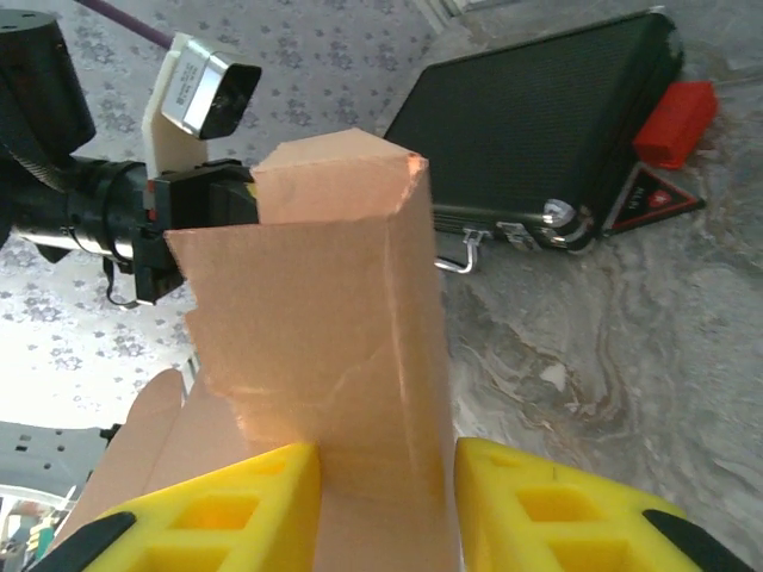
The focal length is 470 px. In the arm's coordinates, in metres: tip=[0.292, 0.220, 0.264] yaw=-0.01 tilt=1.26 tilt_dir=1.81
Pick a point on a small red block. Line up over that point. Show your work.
Small red block: pixel (675, 122)
Where the gripper would land: (388, 462)
Offset right in the picture ≈ 0.121 m
Offset up in the picture ≈ 0.286 m
Picture right, in the arm's axes = (cos(yaw), sin(yaw)) = (cos(-0.01), sin(-0.01)) = (1.000, -0.010)
Picture up, in the arm's axes = (-sin(yaw), cos(yaw)) = (0.010, 1.000)
Move = offset right * picture right + offset up * picture up = 0.121 * (1.000, -0.010) + 0.286 * (0.010, 1.000) = (0.124, 0.285) m
New position = tip + move = (0.292, 0.220) + (0.124, 0.285) = (0.416, 0.505) m
Distance to move = sqrt(0.124^2 + 0.285^2) = 0.311 m
Lined up before the move (within 0.02 m)? 0.311 >= 0.02, so no
